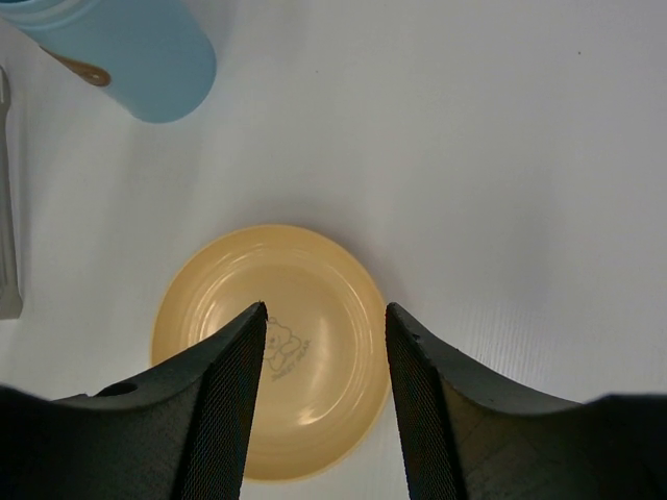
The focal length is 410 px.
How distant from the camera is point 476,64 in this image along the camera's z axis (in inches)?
13.90

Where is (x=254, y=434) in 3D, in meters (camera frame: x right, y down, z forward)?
(-0.064, 0.148, 0.331)

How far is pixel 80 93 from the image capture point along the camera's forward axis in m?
0.411

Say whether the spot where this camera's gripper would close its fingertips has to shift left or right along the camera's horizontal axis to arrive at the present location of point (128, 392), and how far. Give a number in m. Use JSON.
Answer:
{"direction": "left", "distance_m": 0.033}

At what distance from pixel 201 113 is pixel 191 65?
4.7 centimetres

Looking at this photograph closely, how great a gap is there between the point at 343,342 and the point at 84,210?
11.00 inches

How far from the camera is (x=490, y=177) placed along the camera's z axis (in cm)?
33.8

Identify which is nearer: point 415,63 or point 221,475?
point 221,475

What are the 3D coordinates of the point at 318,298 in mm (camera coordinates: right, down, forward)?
(-12, 37, 337)

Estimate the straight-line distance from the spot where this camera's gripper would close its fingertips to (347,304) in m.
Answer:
0.184

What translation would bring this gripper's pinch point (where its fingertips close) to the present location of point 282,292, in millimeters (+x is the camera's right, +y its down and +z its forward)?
(-39, 12, 195)

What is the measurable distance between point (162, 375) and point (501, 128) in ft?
1.113

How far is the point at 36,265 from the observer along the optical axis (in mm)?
391

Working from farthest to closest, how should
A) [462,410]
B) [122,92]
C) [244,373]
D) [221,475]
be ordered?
1. [122,92]
2. [244,373]
3. [221,475]
4. [462,410]

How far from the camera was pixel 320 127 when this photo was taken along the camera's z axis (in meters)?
0.366

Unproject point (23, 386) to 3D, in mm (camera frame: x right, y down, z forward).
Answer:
(-288, 124, 375)

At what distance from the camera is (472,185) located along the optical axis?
1.112 ft

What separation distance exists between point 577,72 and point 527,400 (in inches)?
14.47

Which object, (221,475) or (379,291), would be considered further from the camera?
(379,291)

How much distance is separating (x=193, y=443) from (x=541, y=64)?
1.286 feet

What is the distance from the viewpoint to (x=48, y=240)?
0.393 meters

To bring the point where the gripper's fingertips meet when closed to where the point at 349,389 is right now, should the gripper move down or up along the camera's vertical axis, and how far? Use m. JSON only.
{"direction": "down", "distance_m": 0.087}

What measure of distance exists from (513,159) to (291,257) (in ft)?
0.661

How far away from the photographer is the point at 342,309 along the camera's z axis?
13.07 inches

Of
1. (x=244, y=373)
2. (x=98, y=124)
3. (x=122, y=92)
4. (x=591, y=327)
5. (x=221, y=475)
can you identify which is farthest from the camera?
(x=98, y=124)

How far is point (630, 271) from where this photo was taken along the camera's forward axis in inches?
12.27

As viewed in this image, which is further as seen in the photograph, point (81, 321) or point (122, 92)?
point (81, 321)
